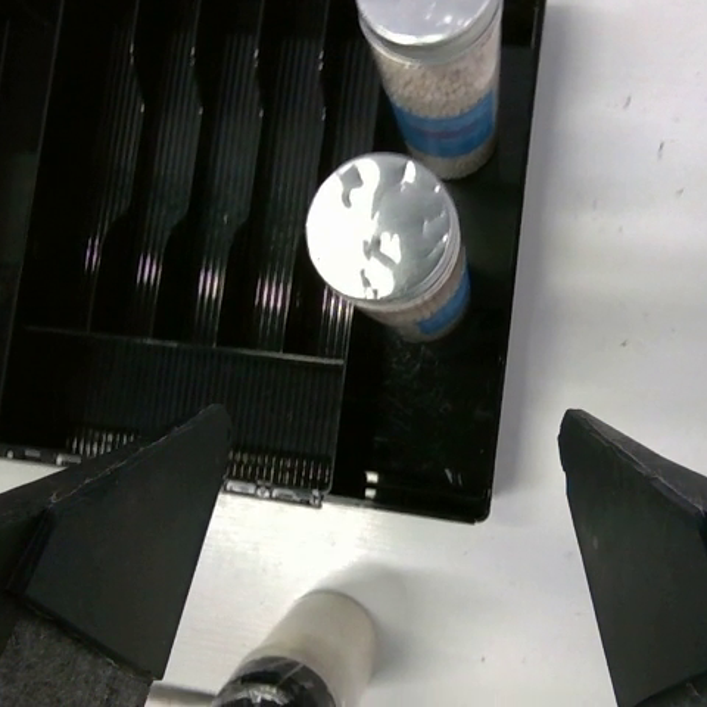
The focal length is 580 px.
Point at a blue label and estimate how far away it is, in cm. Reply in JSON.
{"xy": [454, 136], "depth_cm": 29.9}
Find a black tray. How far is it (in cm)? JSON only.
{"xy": [133, 150], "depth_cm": 38.5}
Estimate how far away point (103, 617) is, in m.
0.093
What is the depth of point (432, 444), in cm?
35.6
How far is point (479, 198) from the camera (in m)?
0.365
